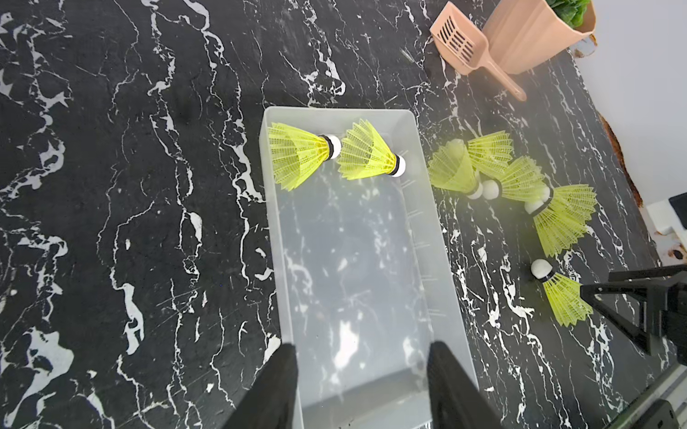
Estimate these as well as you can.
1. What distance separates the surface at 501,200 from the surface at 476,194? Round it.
Straight line: 7 cm.
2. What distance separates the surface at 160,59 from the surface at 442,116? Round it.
Straight line: 36 cm.
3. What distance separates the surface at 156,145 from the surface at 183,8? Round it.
Straight line: 16 cm.
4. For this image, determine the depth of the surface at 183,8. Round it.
Roughly 34 cm.
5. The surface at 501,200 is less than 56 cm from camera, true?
Yes
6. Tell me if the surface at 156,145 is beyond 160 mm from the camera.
Yes
